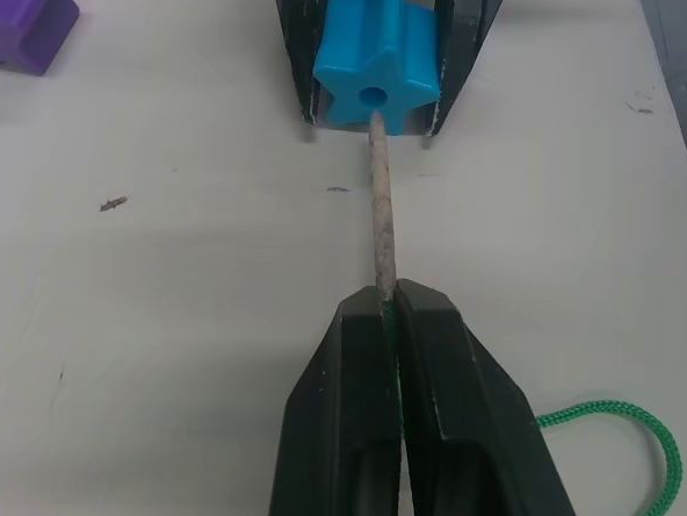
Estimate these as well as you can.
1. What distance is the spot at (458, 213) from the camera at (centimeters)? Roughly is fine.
12 cm
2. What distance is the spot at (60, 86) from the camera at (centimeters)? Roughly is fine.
14 cm
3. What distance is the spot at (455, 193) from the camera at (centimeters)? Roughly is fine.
12 cm
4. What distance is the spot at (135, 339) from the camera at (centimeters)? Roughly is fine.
11 cm
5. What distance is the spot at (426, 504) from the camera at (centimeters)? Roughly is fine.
6 cm
